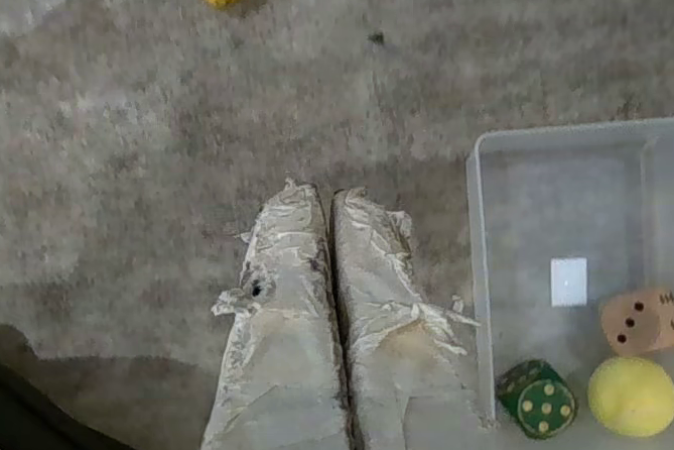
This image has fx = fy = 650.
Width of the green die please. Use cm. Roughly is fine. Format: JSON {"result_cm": 5}
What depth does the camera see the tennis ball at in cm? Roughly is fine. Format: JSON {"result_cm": 52}
